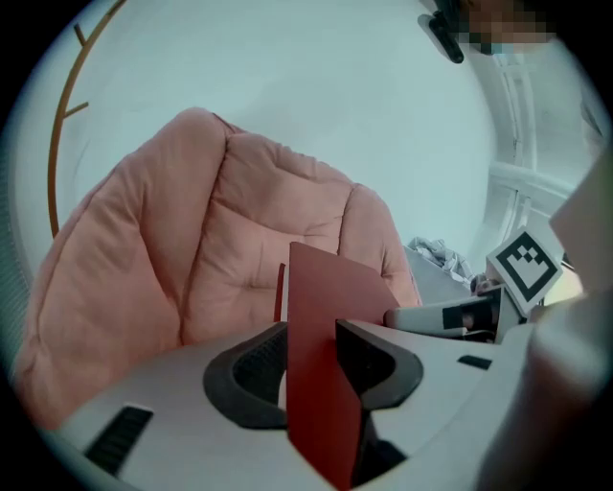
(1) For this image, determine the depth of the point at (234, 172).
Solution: The estimated depth of the point at (234, 172) from the camera is 0.262 m.
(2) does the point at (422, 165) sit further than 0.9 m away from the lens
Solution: No
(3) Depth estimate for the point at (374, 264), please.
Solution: From the lens, the point at (374, 264) is about 0.350 m away.
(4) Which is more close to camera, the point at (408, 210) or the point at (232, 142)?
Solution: Of the two, the point at (408, 210) and the point at (232, 142), the one nearest the camera is the point at (232, 142).
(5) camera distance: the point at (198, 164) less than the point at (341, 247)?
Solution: Yes
